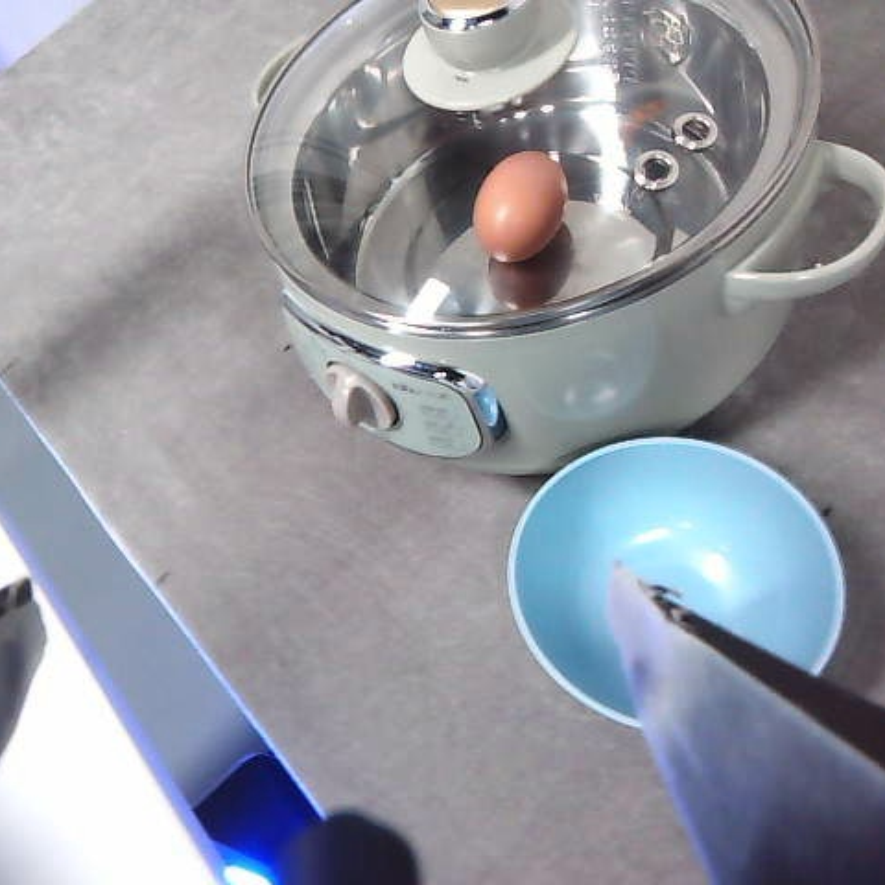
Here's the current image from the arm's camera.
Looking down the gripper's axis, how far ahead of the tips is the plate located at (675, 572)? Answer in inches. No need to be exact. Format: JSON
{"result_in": 8}
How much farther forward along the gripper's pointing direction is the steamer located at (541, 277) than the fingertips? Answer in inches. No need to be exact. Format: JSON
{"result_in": 12}
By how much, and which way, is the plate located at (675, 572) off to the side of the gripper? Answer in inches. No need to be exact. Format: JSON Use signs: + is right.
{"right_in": 6}
